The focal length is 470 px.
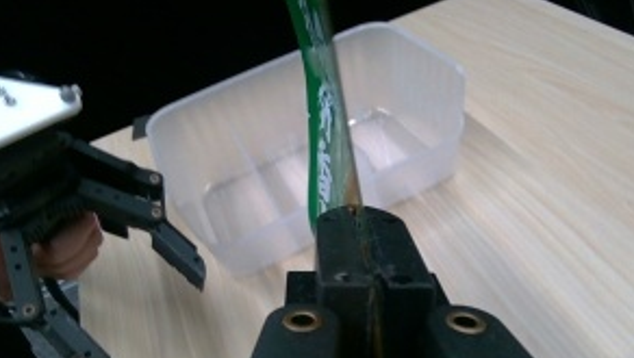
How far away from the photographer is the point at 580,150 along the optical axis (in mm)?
403

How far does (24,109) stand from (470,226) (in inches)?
11.92

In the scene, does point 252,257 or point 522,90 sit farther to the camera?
point 522,90

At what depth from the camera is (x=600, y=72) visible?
0.476 m

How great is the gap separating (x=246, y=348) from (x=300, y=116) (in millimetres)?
229

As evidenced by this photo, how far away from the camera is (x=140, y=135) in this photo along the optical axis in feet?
1.842

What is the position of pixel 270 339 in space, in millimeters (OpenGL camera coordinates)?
(-7, -23, -65)

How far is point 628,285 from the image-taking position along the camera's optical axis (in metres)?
0.305

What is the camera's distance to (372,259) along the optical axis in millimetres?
84

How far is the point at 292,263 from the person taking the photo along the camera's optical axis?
374 millimetres

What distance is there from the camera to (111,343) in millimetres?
352

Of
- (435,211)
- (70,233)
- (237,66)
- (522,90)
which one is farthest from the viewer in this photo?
(237,66)

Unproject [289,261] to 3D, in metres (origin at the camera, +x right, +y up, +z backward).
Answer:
(-0.022, -0.066, -0.376)

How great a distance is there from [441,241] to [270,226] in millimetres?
132

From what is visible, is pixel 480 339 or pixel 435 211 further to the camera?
pixel 435 211

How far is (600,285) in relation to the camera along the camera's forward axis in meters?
0.309

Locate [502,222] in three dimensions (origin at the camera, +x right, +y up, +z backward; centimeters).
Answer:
(14.3, -3.4, -36.4)

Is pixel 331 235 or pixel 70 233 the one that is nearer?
pixel 331 235

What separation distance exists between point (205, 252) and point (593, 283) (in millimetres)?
295

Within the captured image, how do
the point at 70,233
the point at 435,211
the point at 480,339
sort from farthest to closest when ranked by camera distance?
1. the point at 435,211
2. the point at 70,233
3. the point at 480,339

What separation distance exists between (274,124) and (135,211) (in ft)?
0.712

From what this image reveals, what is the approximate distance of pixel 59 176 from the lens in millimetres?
256

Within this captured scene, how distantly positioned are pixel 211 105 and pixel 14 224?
0.210 m
